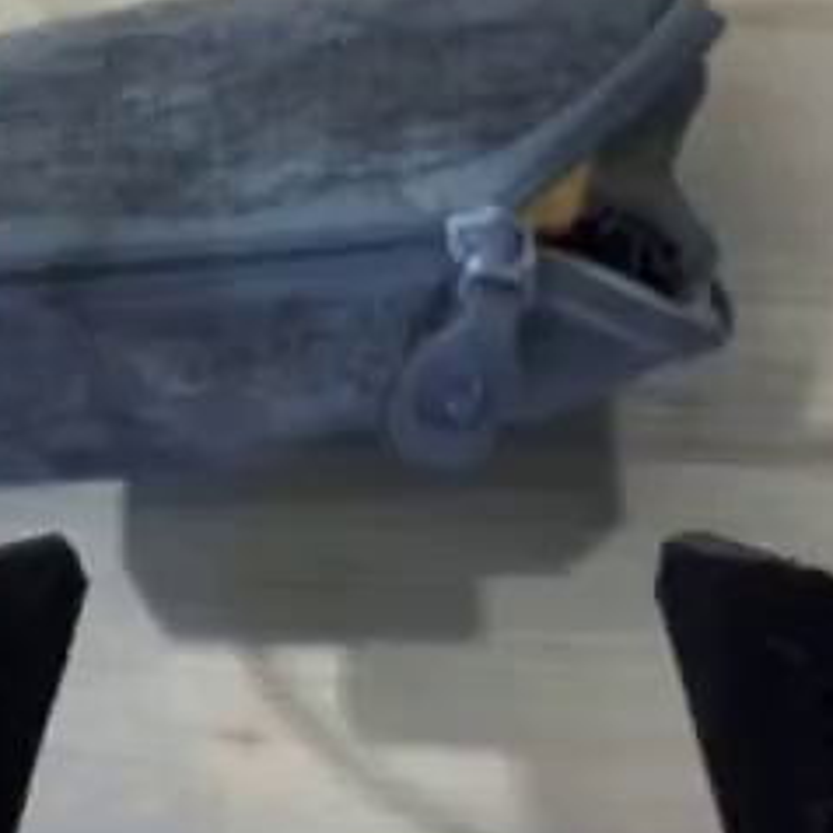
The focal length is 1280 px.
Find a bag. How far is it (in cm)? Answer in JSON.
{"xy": [194, 232], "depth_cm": 19.7}
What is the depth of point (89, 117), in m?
0.21
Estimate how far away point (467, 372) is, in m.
0.21
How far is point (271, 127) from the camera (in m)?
0.20
